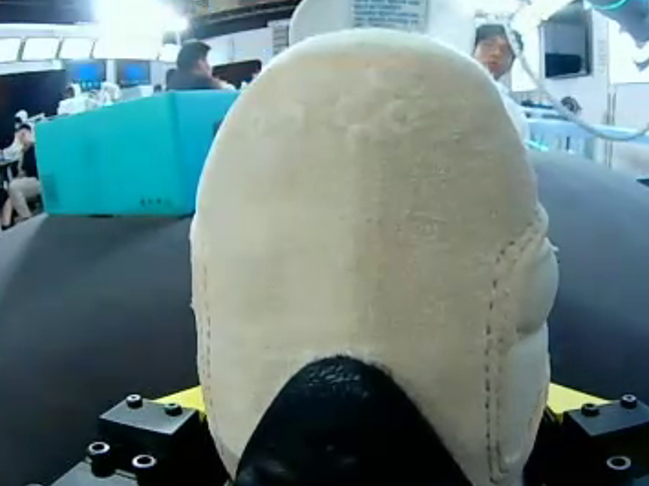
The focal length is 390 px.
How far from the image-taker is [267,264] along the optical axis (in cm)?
5.7

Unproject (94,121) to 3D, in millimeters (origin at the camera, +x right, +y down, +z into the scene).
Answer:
(-294, -146, 406)

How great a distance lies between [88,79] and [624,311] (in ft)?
21.779

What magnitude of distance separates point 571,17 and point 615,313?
566.5 centimetres

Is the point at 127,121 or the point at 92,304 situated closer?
the point at 92,304

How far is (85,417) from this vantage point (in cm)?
13.6

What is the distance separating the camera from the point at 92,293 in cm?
25.0

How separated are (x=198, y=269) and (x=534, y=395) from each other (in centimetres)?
6.3

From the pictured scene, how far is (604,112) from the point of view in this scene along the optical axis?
3.702 m

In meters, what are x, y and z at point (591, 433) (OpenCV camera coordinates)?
(0.049, 0.038, 0.054)

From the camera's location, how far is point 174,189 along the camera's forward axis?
409 millimetres

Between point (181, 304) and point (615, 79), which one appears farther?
point (615, 79)

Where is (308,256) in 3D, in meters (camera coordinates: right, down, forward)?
(-0.002, 0.002, 0.055)

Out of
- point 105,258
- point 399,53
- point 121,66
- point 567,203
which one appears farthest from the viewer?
point 121,66

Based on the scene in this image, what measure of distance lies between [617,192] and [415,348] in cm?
55.2

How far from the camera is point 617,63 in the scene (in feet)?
10.616

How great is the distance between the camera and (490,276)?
52 mm

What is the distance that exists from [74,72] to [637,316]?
21.630 ft

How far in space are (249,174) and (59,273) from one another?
32.5 cm

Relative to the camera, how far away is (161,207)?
0.421m

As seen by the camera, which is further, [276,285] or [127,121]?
[127,121]

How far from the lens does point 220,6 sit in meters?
5.883

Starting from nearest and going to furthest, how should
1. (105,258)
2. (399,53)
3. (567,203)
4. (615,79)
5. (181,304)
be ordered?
(399,53) → (181,304) → (105,258) → (567,203) → (615,79)
